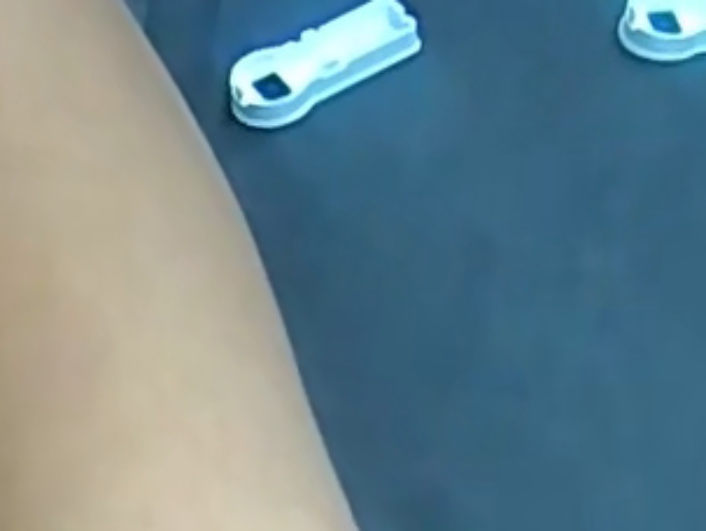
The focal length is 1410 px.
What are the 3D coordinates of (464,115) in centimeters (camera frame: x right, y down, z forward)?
(3.1, -4.2, 39.4)

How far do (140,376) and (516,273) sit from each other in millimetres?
147

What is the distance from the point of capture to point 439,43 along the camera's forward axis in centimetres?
40.9

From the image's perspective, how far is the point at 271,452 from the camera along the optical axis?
242 mm

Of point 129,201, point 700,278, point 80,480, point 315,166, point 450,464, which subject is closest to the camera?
point 80,480

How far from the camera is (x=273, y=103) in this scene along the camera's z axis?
0.392 m

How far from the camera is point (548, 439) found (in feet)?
1.052

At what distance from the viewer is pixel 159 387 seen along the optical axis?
237 millimetres

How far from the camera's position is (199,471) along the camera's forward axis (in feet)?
0.754

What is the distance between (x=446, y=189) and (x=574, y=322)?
0.054m

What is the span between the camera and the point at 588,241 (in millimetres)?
366

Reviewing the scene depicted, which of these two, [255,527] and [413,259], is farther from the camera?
[413,259]

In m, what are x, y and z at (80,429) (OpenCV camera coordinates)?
(-0.045, 0.027, 0.231)

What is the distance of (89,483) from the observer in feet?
0.747

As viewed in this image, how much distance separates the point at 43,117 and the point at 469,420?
12.6cm

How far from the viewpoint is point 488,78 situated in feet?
1.318

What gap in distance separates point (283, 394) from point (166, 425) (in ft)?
0.103

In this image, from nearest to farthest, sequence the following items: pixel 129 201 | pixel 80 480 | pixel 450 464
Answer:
pixel 80 480
pixel 129 201
pixel 450 464

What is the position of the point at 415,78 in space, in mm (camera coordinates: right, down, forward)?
(18, -53, 401)

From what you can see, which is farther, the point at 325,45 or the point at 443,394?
the point at 325,45

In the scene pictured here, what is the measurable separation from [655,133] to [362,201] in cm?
8.2

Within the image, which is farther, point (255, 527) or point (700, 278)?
point (700, 278)
